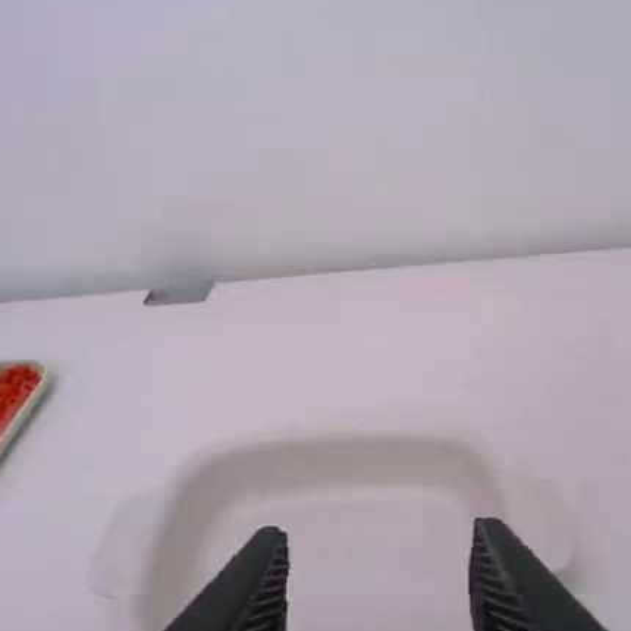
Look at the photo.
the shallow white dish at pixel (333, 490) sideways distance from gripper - Left by 2.9 cm.
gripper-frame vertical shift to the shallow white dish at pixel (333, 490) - Down by 16.6 cm.
